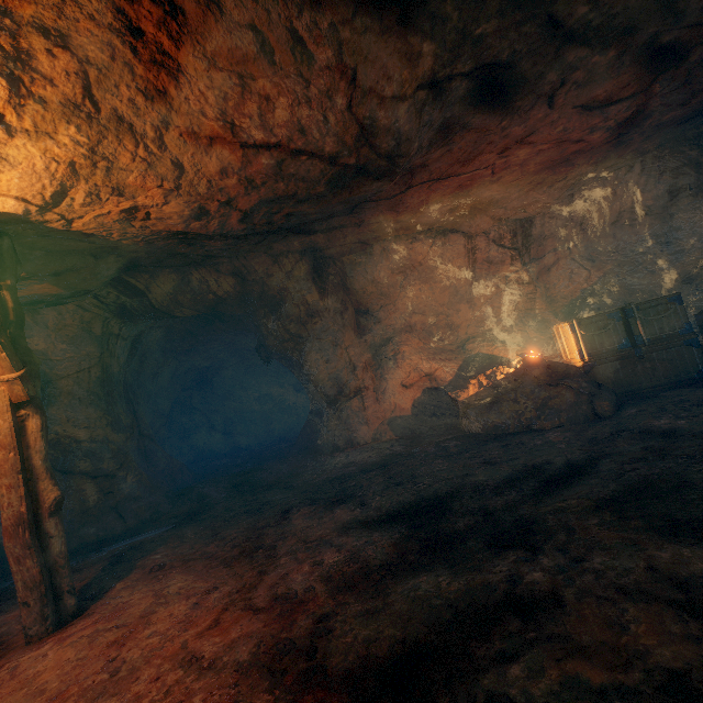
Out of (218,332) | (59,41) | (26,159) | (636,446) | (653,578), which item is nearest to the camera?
(653,578)

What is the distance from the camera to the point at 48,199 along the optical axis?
4043 mm

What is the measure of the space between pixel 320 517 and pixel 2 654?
11.7ft

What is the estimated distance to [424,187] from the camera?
21.7ft

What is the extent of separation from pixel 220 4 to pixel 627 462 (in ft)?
21.0

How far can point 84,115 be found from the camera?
3.51 m

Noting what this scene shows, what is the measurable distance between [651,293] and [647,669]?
33.6ft

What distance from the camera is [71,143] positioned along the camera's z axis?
12.0 feet

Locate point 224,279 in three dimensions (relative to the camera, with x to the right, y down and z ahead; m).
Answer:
(-3.05, -1.73, 8.46)

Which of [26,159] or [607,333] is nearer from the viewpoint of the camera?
[26,159]

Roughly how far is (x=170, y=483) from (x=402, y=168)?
34.1 feet

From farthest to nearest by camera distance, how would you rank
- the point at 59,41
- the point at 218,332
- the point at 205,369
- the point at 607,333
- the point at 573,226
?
the point at 205,369
the point at 218,332
the point at 573,226
the point at 607,333
the point at 59,41

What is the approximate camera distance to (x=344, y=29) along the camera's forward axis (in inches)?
133

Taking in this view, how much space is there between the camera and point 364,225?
811cm

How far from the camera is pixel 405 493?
4949 millimetres

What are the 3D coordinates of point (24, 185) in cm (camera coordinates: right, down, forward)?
(-353, -180, 380)

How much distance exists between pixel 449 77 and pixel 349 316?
674 centimetres

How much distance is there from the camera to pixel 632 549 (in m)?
2.54

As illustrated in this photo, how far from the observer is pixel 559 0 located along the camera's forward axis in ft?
11.9

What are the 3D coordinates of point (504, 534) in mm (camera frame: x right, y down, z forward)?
(1494, 1783, 3428)

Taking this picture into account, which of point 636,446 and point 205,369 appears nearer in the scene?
point 636,446

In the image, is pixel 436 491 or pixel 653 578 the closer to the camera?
pixel 653 578

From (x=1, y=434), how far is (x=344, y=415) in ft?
22.2
